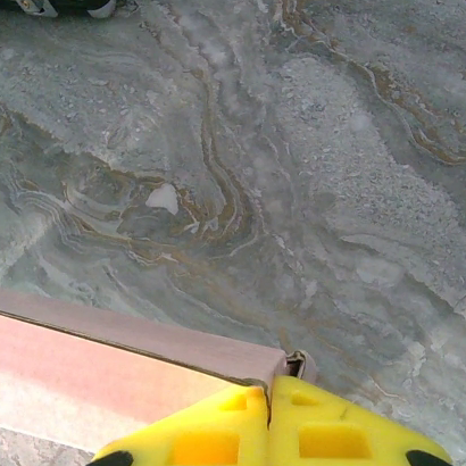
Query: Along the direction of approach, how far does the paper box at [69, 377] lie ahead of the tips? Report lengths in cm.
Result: 1.6cm
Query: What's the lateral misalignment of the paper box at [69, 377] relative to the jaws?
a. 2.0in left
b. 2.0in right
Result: a
